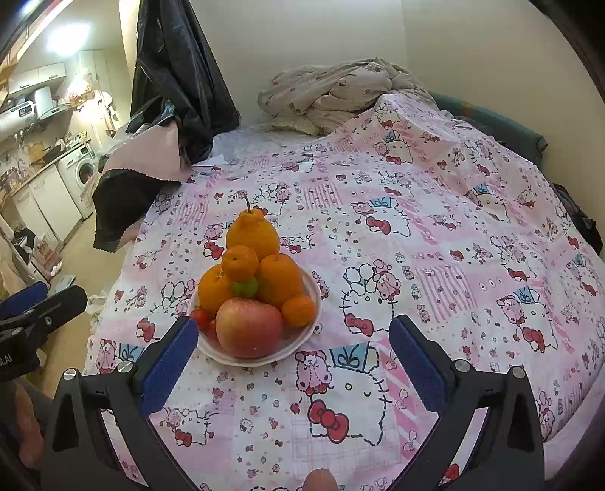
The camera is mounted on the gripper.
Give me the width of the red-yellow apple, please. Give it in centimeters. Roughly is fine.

8

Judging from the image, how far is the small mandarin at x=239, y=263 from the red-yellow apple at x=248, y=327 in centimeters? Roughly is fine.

7

